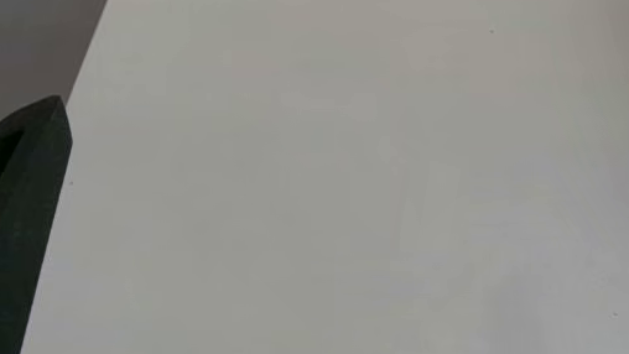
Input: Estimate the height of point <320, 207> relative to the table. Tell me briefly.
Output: Its height is 0.0 cm.
